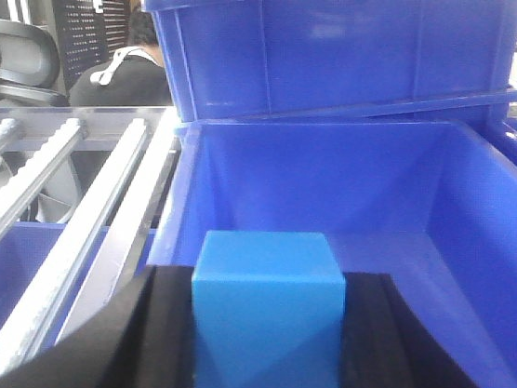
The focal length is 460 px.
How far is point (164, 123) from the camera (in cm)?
103.4
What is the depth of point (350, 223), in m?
0.65
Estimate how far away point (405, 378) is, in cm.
7.8
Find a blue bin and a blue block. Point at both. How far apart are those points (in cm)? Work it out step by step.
Blue bin: pixel (243, 58), depth ≈ 56.9 cm
Blue block: pixel (270, 288), depth ≈ 10.0 cm
Difference across the image ≈ 19.7 cm
Depth difference = 56.9 - 10.0 = 46.9 cm
Total distance = √(difference across the image² + depth difference²) = √(19.7² + 46.9²) = 50.9 cm
